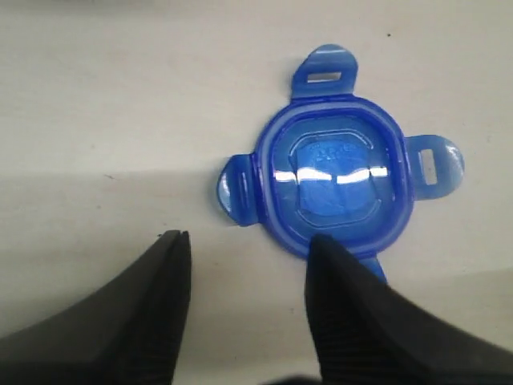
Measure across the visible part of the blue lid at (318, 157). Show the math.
Actual size ≈ 9.0 cm
Endpoints: (270, 120), (406, 225)
Apparent size = √((406 − 270)² + (225 − 120)²) = 172 px
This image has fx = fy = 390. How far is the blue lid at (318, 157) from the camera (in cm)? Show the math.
Depth = focal length × actual size ÷ apparent size = 390 × 9.0 ÷ 172 = 20.4 cm
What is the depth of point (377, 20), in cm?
22.0
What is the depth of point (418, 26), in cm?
22.6
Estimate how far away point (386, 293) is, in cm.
8.7
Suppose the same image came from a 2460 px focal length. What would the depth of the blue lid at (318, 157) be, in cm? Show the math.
Depth = focal length × actual size ÷ apparent size = 2460 × 9.0 ÷ 172 = 128.7 cm
